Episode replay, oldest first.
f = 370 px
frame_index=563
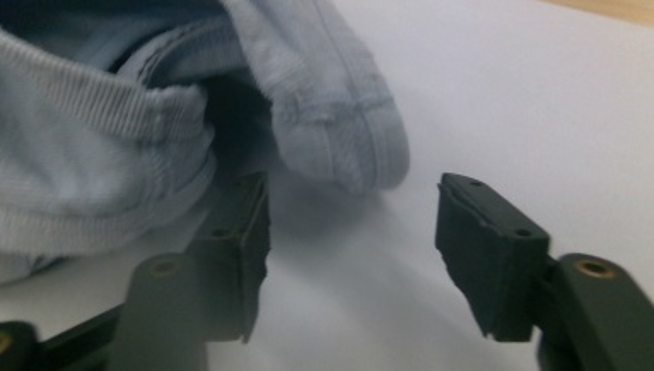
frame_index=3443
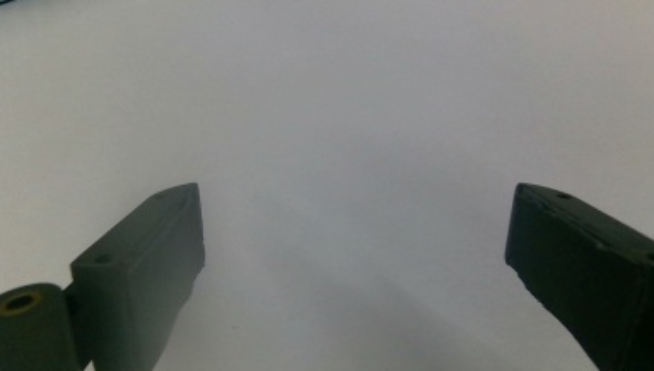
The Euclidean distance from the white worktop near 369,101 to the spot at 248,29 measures one hundred fourteen millimetres.
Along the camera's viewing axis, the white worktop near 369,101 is two hundred nine millimetres out.
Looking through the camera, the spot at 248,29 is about two hundred sixty millimetres away.
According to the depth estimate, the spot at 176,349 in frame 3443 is one hundred thirty-one millimetres from the camera.
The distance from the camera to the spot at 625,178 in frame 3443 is one hundred seventy-four millimetres.
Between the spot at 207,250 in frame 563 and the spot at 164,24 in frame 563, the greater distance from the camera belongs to the spot at 164,24 in frame 563.
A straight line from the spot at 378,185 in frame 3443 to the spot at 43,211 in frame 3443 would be one hundred fifty-five millimetres long.
